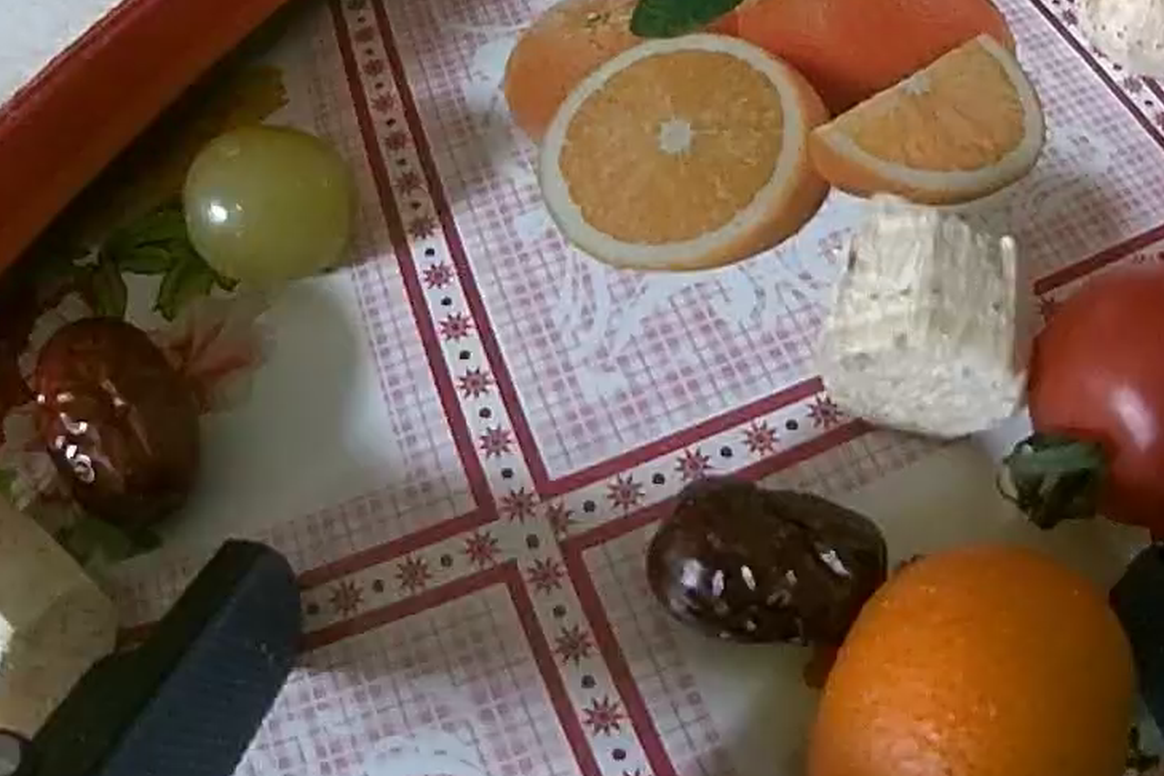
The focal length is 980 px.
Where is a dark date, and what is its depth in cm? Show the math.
Location: (764, 559)
Opposite edges: (750, 644), (781, 491)
Span in pixels = √((781 − 750)² + (644 − 491)²) = 156 px
Physical span ≈ 1.7 cm
Distance from the camera = focal length × physical span ÷ span in pixels = 980 × 1.7 ÷ 156 = 10.7 cm
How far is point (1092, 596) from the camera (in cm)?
8.5
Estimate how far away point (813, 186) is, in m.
0.146
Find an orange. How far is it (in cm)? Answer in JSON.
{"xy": [971, 724], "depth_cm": 7.5}
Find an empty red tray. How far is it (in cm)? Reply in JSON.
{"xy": [117, 61], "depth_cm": 12.4}
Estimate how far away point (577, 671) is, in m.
0.106
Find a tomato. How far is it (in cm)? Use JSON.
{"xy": [1155, 388], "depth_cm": 9.9}
